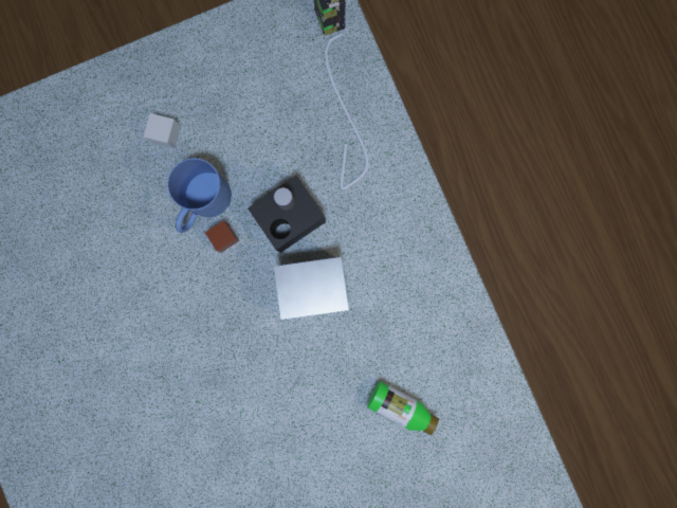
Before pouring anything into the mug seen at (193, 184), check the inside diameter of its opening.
about 3.0 in
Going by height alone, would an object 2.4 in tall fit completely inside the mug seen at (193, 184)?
yes
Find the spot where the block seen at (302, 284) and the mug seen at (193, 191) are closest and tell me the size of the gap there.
about 5.2 in
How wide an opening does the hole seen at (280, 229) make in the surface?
about 1.3 in
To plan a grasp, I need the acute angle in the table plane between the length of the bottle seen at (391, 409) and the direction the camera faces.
about 62 degrees
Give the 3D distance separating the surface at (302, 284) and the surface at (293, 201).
about 4.9 in
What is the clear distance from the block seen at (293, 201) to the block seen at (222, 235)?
about 1.7 in
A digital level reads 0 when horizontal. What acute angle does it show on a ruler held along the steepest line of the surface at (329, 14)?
about 89 degrees
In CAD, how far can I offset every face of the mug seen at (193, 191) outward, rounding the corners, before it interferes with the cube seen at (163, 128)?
about 2.3 in
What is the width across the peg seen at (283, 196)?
about 1.0 in
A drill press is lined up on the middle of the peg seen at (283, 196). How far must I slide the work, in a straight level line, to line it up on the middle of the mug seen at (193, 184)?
about 5.4 in
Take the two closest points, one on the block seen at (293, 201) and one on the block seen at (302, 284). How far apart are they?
about 1.0 in
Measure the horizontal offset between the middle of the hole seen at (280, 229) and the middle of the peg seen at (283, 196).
about 1.7 in
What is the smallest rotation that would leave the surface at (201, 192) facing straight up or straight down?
about 0 degrees
